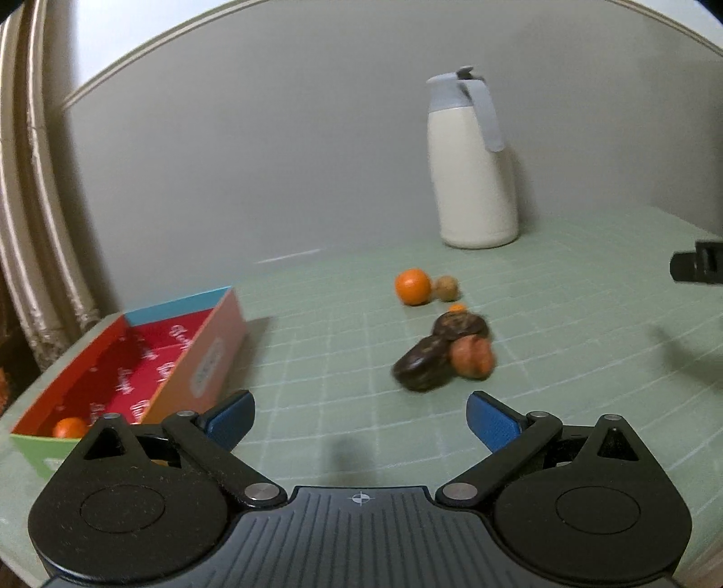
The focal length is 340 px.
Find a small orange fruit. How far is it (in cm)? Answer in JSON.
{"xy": [412, 284], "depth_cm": 34.9}
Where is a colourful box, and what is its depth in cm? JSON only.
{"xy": [161, 360], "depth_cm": 35.2}
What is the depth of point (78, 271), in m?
0.57
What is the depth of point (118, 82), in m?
0.46
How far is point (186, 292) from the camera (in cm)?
65.6
